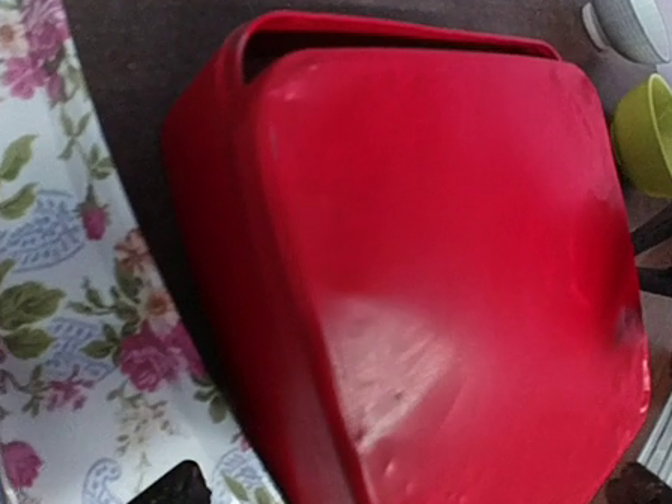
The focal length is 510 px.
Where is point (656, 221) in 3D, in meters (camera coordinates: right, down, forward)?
(0.163, -0.015, 0.223)

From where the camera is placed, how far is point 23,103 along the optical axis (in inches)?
5.27

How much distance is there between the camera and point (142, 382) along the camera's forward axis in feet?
0.477

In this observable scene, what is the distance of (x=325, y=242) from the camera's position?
0.378ft

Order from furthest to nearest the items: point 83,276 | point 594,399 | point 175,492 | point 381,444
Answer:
point 594,399
point 83,276
point 381,444
point 175,492

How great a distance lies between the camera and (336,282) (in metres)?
0.116

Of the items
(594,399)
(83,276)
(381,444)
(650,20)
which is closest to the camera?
(381,444)

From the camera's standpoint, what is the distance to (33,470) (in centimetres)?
12.1

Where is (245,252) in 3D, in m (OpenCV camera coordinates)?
(-0.022, 0.000, 0.124)

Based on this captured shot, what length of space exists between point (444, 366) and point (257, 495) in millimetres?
76

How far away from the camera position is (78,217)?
14.2cm

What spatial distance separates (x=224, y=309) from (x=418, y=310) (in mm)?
58

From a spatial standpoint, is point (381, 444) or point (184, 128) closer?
point (381, 444)

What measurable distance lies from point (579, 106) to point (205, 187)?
15.4 cm

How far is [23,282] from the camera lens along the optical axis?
12.9 centimetres

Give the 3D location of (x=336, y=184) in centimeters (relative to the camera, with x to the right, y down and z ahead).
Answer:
(0.0, -1.6, 11.8)

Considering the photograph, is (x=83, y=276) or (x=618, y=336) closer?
(x=83, y=276)

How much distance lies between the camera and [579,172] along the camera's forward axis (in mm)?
182

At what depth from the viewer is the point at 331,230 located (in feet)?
0.382

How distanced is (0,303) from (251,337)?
75mm

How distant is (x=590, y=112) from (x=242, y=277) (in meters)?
0.164

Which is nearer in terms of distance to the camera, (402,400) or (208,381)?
(402,400)

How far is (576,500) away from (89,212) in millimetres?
200
